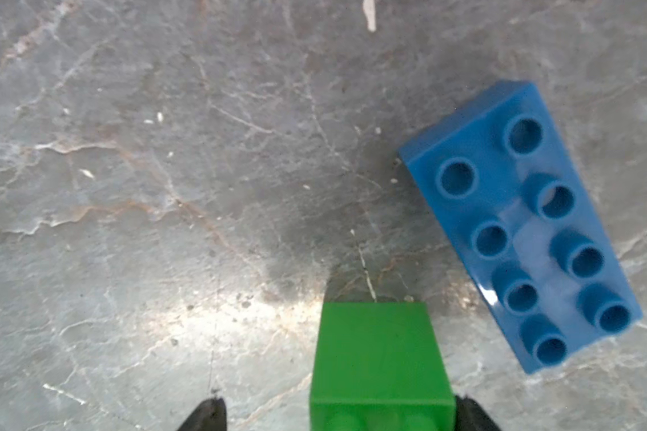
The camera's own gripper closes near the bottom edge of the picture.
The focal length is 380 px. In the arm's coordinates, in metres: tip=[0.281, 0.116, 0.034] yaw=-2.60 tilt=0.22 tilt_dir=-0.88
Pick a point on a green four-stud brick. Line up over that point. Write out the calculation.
Green four-stud brick: at (382, 393)
Spot straight below the gripper: (342, 419)
Offset right in the picture ≈ 0.009 m
Offset up in the picture ≈ 0.012 m
Picture right, in the arm's axes = (cos(yaw), sin(yaw)) = (cos(-2.60), sin(-2.60)) = (-0.857, -0.516)
Picture up, in the arm's axes = (-sin(yaw), cos(yaw)) = (0.516, -0.857)
Move = offset right × picture right + offset up × picture up = 0.009 × (-0.857, -0.516) + 0.012 × (0.516, -0.857) = (-0.002, -0.015) m
Goal = tip + move = (0.281, 0.116) + (-0.002, -0.015) = (0.279, 0.101) m
Length of the move = √((-0.002)² + (-0.015)²) = 0.015 m
Lined up to begin with (within 0.02 m)? 0.015 < 0.02, so yes
